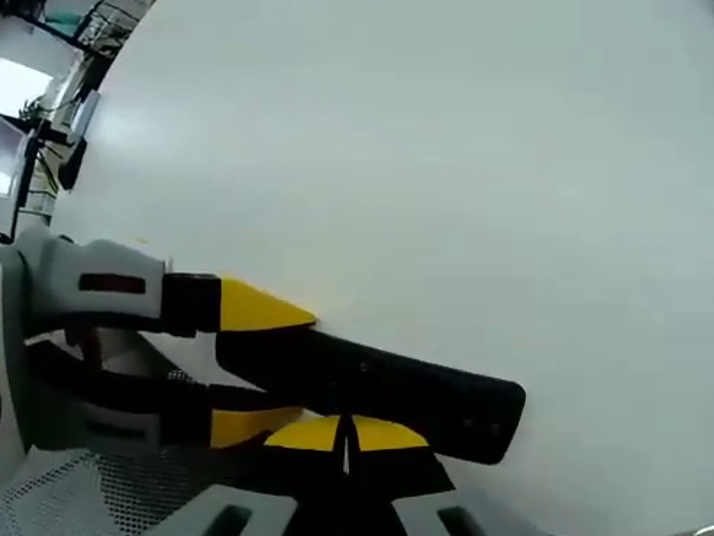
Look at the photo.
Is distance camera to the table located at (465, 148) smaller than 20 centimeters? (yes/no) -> Yes.
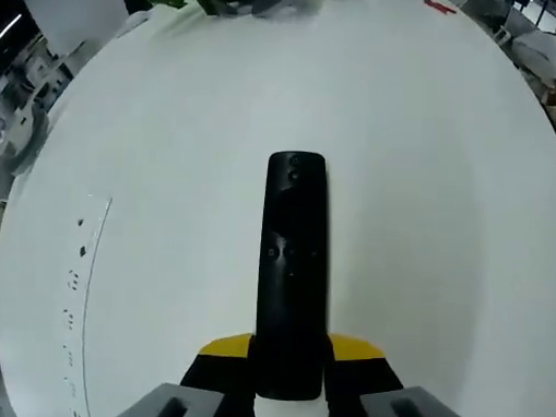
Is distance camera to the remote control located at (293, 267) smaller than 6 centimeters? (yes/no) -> No.
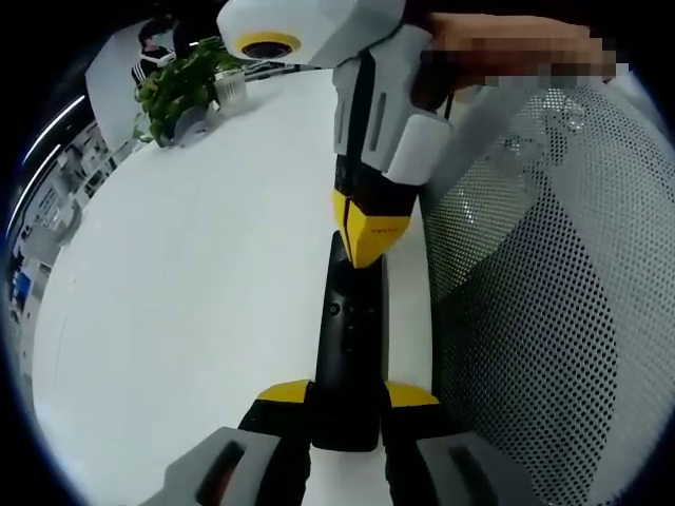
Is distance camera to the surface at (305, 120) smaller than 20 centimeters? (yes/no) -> No.
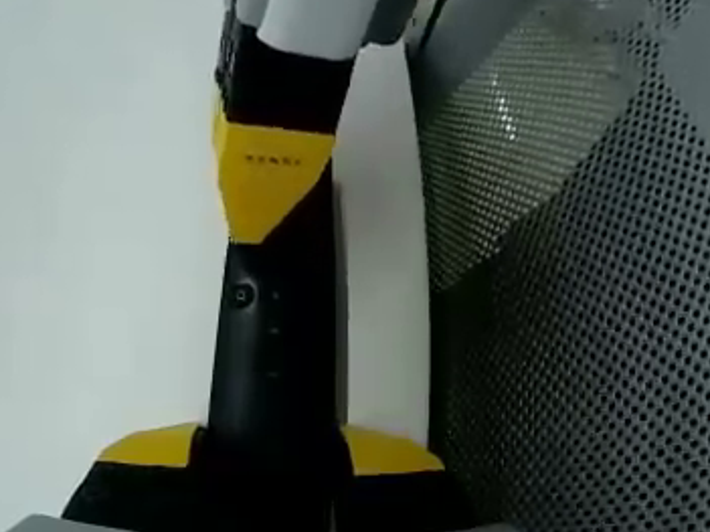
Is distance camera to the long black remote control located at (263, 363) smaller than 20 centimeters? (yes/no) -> Yes.
